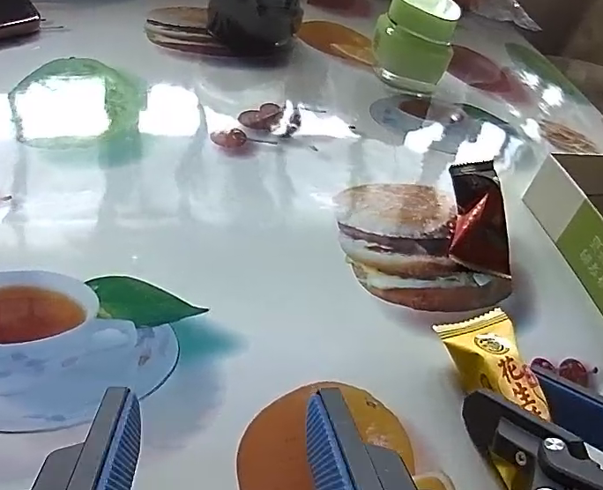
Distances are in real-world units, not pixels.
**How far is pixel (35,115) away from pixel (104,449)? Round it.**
Taking depth into account, pixel (35,115) and pixel (104,449) are 0.22 meters apart.

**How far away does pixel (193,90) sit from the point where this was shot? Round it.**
From the lens, pixel (193,90) is about 0.30 meters away.

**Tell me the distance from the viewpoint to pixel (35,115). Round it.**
Seen from the camera, pixel (35,115) lies at a depth of 0.25 meters.

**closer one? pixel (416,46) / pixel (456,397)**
Measured from the camera, the closer of pixel (416,46) and pixel (456,397) is pixel (456,397).

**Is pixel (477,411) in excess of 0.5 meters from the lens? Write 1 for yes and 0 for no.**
0

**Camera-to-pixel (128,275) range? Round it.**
The range from the camera to pixel (128,275) is 0.20 meters.

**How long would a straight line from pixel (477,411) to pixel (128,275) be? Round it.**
Going straight from pixel (477,411) to pixel (128,275) covers 0.14 meters.

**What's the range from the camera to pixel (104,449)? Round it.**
The z-distance from the camera to pixel (104,449) is 0.09 meters.

